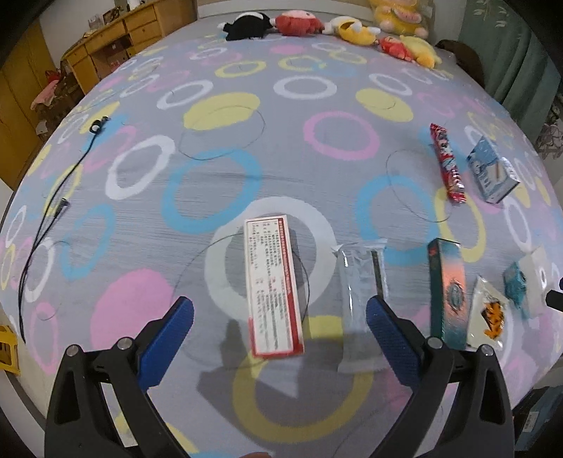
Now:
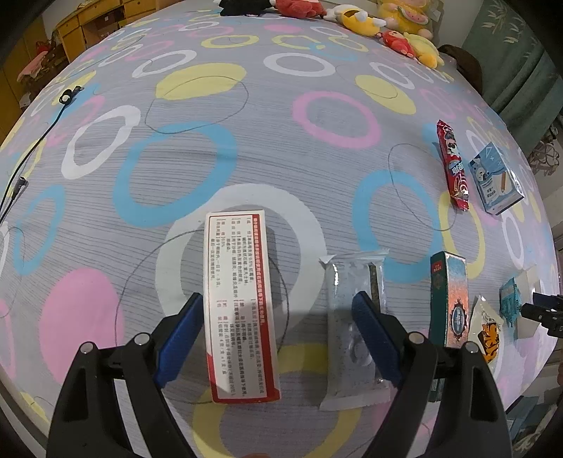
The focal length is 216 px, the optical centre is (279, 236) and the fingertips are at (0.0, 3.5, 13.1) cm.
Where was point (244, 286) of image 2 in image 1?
[274, 268]
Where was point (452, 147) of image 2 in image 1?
[444, 147]
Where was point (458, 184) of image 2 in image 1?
[452, 179]
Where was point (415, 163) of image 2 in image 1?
[411, 166]
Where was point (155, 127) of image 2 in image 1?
[189, 154]
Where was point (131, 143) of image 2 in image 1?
[171, 168]
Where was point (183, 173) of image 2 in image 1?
[220, 191]
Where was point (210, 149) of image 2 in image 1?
[239, 171]
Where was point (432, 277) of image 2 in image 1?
[430, 261]
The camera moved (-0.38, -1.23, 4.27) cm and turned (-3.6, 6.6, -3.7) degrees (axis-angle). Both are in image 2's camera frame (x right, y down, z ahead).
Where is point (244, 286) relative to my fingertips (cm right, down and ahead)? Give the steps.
Same point in image 1: (274, 268)
Lens distortion: small
Corrected for the turn = (274, 268) rotated by (3.6, -6.6, 3.7) degrees = (247, 253)
Parallax in y = 253 - 286 = -33 px
Pixels from centre = 253 - 236 = 17 px
Depth = (focal length * move down - pixels from centre * move ahead) / parallax = (216 * (-1.23) - 17 * 4.27) / (-33) = (-265.68 - 72.59) / (-33) = -338.27 / (-33) = 10.3 cm
Right of the camera = (x - centre x) * depth / focal length = (244 - 279) * 10.3 / 216 = -1.7 cm
Down from the camera = (y - centre y) * depth / focal length = (286 - 236) * 10.3 / 216 = 2.4 cm
Offset = (right, down, depth) - fingertips = (-1.7, 2.4, 10.3) - (0.0, 3.5, 13.1) = (-1.7, -1.1, -2.8) cm
Between the fingers? maybe
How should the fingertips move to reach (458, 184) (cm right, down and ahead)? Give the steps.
Same point in image 1: (452, 179)
Lens distortion: noticeable, but triangulation still works here
Corrected for the turn = (452, 179) rotated by (3.6, -6.6, 3.7) degrees = (420, 179)
Parallax in x = 420 - 458 = -38 px
Pixels from centre = 420 - 279 = 141 px
Depth = (focal length * move right - pixels from centre * move ahead) / parallax = (216 * (-0.38) - 141 * 4.27) / (-38) = (-82.08 - 602.07) / (-38) = -684.15 / (-38) = 18.0 cm
Right of the camera ≈ 20.7 cm
Down from the camera ≈ -6.1 cm
Offset = (right, down, depth) - fingertips = (20.7, -6.1, 18.0) - (0.0, 3.5, 13.1) = (20.7, -9.6, 4.9) cm
Between the fingers? no
